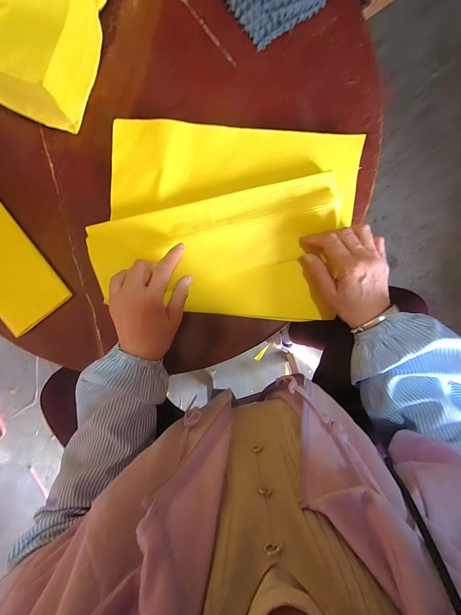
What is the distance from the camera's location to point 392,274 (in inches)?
37.15

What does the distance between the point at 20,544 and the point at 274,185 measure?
0.52 metres

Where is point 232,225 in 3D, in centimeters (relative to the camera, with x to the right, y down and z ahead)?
(0.2, -11.7, 36.6)

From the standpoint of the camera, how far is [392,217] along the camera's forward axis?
878mm

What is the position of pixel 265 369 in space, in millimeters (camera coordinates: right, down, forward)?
(127, 225, 926)

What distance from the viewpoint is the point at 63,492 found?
0.29 m

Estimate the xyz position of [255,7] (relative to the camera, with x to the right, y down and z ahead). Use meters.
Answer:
(0.036, -0.425, 0.362)

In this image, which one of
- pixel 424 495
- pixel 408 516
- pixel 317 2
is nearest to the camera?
pixel 408 516

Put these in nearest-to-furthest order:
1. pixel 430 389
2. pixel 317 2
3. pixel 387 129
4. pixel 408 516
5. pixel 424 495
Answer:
pixel 408 516 → pixel 424 495 → pixel 430 389 → pixel 317 2 → pixel 387 129

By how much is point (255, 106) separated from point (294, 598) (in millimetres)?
527

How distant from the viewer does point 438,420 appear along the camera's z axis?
11.33 inches

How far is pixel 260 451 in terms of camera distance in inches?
10.24

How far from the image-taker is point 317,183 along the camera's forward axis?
35.9 centimetres

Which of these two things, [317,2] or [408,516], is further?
[317,2]

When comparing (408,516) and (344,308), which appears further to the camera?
(344,308)

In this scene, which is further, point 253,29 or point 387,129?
point 387,129

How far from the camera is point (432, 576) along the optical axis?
139 mm

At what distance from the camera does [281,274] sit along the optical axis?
375mm

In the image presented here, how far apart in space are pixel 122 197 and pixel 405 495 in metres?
0.45

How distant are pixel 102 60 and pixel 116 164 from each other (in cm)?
15.8

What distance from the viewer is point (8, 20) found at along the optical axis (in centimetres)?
28.8

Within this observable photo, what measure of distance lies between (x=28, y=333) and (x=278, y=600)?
1.492 ft

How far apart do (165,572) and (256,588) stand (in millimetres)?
57
